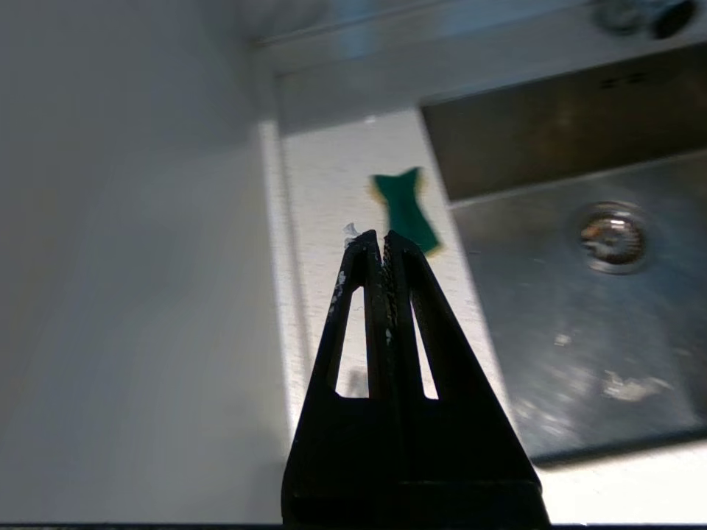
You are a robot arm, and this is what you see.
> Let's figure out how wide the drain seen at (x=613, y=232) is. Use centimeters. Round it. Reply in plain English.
I'd put it at 8 cm.
